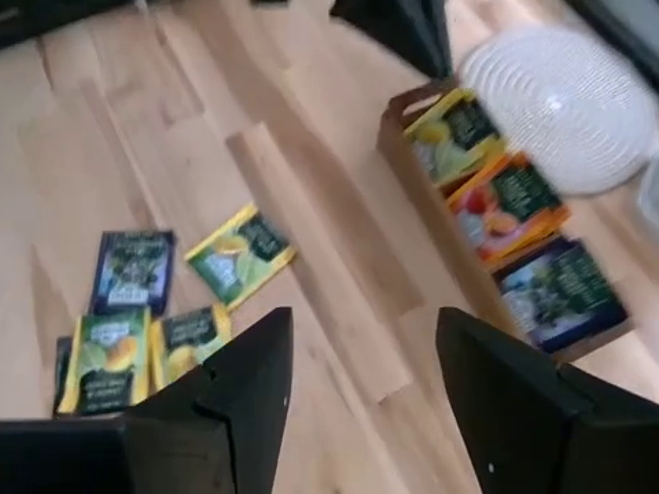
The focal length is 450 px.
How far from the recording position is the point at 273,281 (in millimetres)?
380

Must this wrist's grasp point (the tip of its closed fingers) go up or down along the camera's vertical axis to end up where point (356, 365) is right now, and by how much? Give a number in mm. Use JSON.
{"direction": "down", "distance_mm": 76}

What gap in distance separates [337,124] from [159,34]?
225mm

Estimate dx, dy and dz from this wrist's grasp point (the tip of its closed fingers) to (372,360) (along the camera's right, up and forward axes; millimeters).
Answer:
(24, -72, 247)

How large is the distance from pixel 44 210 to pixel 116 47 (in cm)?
19.6

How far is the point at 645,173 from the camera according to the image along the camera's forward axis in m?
0.397

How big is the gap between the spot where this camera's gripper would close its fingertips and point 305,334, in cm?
26.2

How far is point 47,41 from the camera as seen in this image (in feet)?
1.569

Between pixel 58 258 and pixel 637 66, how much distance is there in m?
0.586

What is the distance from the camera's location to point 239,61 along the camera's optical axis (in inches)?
18.35

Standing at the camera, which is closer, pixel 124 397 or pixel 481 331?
pixel 481 331

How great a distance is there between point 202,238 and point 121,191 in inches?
3.68

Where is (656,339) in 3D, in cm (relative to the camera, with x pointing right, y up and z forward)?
(26.7, -7.5, 36.0)

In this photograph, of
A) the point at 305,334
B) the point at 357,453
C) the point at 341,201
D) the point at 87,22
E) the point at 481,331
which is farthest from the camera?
the point at 87,22

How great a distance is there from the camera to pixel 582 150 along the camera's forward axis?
1.364 ft

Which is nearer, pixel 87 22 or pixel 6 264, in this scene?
pixel 6 264

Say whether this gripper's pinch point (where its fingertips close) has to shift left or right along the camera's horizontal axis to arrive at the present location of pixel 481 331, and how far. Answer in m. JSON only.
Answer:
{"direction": "right", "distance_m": 0.019}

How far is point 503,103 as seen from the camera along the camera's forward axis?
436 mm

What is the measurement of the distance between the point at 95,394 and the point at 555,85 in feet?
1.635

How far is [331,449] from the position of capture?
333 mm

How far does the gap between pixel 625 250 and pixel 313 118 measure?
30.8 cm

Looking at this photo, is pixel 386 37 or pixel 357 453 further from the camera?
pixel 357 453

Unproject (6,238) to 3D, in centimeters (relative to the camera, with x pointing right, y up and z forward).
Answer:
(-29.0, 0.8, 39.6)

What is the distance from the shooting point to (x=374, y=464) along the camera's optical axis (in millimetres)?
329

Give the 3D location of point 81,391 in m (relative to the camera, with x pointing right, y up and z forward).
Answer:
(-0.189, -0.110, 0.338)

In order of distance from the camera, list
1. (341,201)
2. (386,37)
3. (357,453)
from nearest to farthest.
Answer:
(386,37)
(357,453)
(341,201)

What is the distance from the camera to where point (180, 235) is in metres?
0.396
